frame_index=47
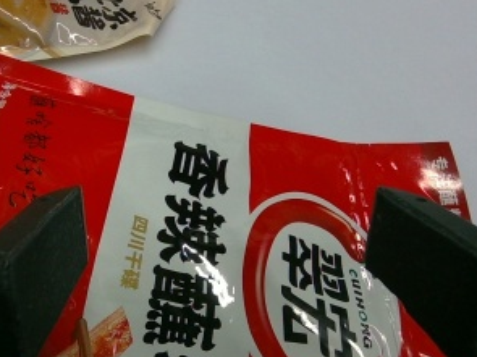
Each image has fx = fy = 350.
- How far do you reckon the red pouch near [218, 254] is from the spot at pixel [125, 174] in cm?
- Approx. 4.7 cm.
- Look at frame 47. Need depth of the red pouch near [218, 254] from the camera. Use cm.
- Approx. 13.4 cm.
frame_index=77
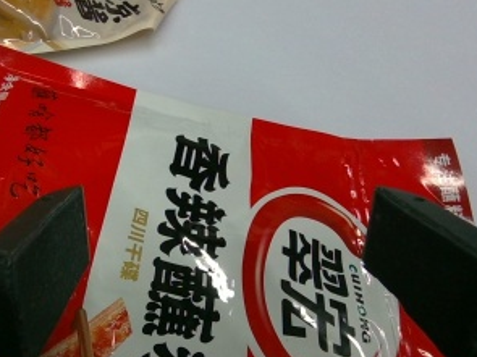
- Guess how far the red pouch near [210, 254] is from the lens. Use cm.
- Approx. 13.2 cm.
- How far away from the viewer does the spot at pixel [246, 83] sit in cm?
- Approx. 19.2 cm.
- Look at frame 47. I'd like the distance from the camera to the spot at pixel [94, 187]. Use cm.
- Approx. 12.0 cm.
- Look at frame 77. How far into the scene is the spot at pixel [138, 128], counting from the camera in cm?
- Approx. 14.3 cm.
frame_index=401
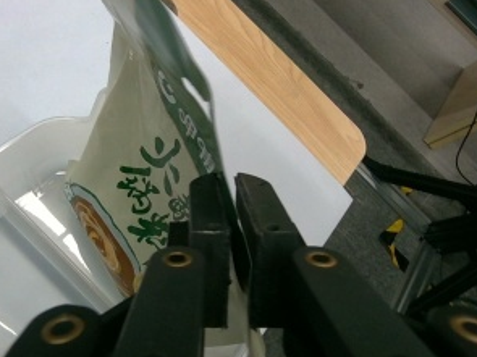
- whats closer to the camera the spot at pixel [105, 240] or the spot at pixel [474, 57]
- The spot at pixel [105, 240].
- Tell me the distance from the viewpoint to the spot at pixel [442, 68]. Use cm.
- Approx. 162.2 cm.
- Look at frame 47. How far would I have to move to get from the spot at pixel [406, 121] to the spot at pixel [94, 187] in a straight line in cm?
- Approx. 18.1 cm.
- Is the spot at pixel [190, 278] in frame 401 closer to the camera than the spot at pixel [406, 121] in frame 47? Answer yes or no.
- Yes.
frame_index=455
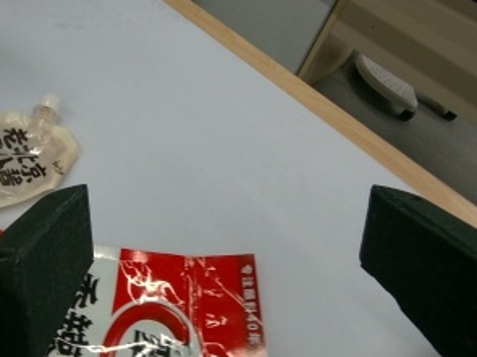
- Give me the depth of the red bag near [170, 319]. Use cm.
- Approx. 23.0 cm.
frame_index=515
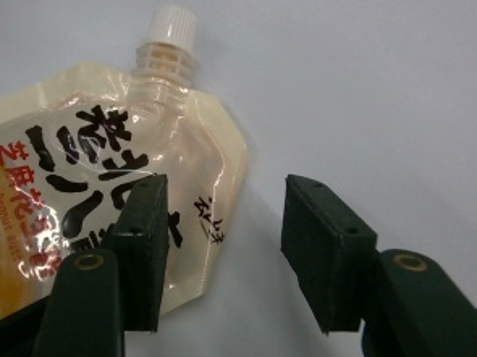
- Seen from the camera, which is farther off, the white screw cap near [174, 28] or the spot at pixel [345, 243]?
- The white screw cap near [174, 28].
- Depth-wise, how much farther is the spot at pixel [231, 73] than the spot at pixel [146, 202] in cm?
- Approx. 6.6 cm.
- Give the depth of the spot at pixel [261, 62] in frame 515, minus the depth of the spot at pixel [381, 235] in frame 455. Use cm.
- 5.5 cm.
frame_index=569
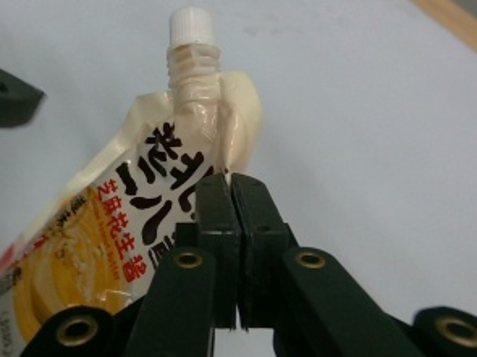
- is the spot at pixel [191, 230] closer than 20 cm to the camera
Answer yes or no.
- Yes.
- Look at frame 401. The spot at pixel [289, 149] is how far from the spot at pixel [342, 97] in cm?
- Approx. 106.8 cm.
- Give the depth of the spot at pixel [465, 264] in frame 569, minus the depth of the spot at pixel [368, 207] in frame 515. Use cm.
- 9.6 cm.
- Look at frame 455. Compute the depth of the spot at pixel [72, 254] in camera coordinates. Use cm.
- Approx. 8.0 cm.
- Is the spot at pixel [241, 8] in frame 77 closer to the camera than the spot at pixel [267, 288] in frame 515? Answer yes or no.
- No.
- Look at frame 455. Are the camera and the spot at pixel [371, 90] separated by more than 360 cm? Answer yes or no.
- No.
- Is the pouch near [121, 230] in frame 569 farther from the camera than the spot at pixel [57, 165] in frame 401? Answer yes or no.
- No.
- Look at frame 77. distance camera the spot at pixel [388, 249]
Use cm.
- Approx. 8.9 cm.
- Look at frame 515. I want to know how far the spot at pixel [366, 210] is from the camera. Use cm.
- Approx. 12.8 cm.
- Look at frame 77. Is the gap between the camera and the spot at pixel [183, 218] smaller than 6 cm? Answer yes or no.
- No.
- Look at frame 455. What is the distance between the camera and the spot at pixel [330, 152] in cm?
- Approx. 41.9 cm.
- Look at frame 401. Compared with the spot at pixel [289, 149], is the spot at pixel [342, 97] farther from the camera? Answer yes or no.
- Yes.
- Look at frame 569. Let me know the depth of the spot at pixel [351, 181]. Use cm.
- Approx. 24.1 cm.
